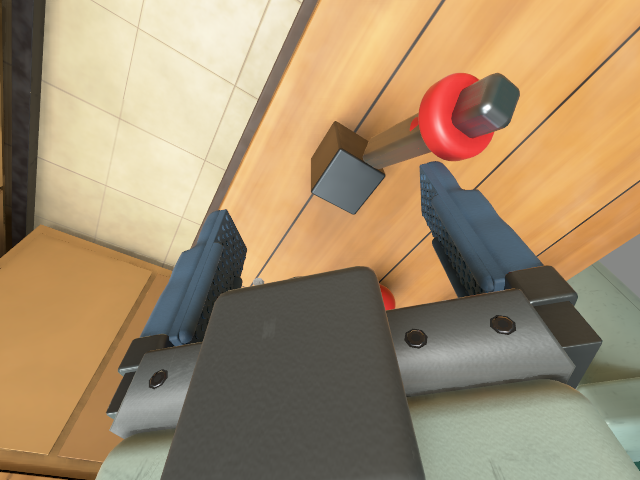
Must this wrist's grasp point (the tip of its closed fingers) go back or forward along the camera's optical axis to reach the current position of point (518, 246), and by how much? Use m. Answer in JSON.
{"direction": "back", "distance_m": 0.067}

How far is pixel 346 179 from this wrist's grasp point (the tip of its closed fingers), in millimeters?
69

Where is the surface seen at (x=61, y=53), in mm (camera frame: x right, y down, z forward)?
(-787, -568, 939)

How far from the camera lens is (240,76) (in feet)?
3.247

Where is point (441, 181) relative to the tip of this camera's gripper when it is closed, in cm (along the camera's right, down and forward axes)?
(4.7, -0.9, -3.1)

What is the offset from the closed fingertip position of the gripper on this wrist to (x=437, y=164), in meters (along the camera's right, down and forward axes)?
(0.050, -0.019, -0.020)

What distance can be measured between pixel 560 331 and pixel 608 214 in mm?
348

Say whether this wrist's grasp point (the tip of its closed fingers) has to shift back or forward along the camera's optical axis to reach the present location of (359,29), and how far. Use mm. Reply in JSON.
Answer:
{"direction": "forward", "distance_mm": 56}

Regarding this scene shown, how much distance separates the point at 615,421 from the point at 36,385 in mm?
1461

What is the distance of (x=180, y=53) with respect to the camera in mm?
946

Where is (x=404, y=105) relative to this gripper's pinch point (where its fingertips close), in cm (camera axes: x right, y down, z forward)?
(6.4, -9.2, 8.8)

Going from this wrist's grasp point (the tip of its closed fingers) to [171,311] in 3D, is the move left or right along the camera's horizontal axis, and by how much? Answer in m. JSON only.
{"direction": "left", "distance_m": 0.053}

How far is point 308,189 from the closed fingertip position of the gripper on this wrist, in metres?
0.137

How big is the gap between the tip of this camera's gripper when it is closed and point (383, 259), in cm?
20.6

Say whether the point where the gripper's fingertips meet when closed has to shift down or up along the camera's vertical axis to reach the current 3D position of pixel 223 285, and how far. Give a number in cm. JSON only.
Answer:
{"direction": "down", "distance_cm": 3.5}

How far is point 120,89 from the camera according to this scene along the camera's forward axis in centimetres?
100.5

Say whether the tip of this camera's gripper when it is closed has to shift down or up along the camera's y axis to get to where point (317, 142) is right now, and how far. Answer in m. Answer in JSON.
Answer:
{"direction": "up", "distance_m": 0.068}

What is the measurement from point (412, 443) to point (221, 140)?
47.45 inches

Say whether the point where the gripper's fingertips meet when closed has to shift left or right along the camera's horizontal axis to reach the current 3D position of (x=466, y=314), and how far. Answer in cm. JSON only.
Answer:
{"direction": "right", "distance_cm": 2.9}

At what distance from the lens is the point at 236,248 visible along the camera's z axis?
155 mm
